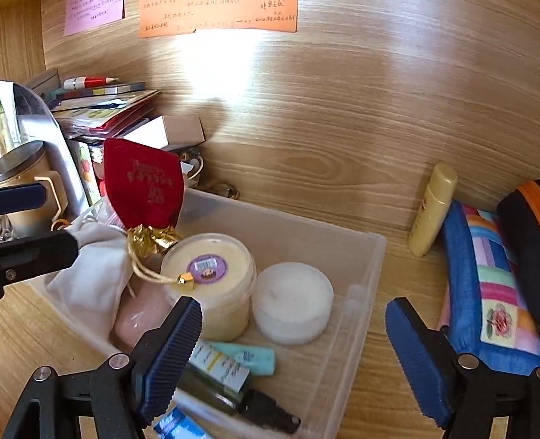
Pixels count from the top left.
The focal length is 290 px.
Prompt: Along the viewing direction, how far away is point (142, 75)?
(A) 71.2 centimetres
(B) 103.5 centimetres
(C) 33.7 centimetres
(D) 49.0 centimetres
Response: (C)

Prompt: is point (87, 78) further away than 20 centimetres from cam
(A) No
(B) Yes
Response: (B)

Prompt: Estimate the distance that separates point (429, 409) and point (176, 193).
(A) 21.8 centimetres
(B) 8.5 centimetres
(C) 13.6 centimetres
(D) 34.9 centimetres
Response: (A)

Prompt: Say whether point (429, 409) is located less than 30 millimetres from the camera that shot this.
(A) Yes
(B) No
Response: (B)

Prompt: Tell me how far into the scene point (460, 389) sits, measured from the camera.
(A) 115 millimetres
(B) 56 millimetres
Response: (B)

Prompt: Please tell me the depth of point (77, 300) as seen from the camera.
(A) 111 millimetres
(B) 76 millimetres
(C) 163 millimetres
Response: (C)

